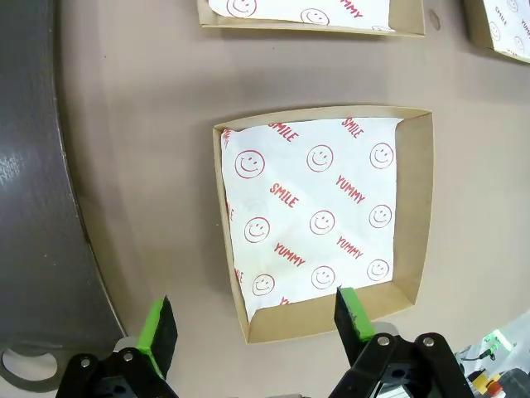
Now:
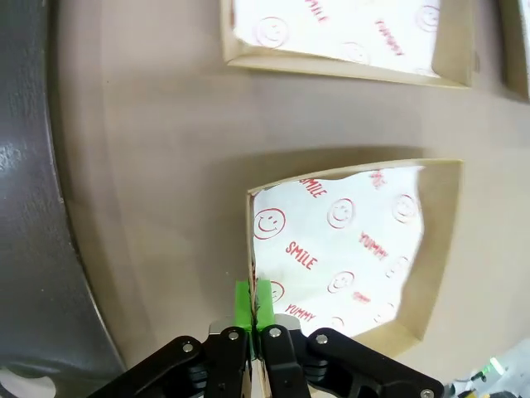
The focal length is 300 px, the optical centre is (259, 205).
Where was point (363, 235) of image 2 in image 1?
[340, 179]
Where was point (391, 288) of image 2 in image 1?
[377, 237]
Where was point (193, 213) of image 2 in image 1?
[181, 165]
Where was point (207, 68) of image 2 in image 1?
[188, 37]
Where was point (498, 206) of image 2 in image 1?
[479, 158]
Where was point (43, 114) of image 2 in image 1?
[48, 86]
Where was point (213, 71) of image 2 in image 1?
[193, 40]
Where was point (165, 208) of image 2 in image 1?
[156, 162]
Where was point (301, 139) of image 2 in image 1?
[274, 93]
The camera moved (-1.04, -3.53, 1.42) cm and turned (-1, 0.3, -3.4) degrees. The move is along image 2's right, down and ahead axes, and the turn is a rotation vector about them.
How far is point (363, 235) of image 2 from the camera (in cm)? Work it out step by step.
Match in image 1: (340, 179)
Lens distortion: small
Without the rotation = (340, 179) rotated by (1, -0.3, 3.4) degrees = (340, 179)
Disparity in y = 179 - 235 = -56 px
Pixels from centre = 179 - 205 = -26 px
Depth = (focal length * move down - pixels from centre * move ahead) / disparity = (300 * (-3.53) - (-26) * 1.42) / (-56) = (-1059 - (-36.92)) / (-56) = -1022.08 / (-56) = 18.3 cm
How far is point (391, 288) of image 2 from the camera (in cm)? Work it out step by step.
Match in image 1: (377, 237)
Lens distortion: too large to triangulate
Depth ~ 20.0 cm
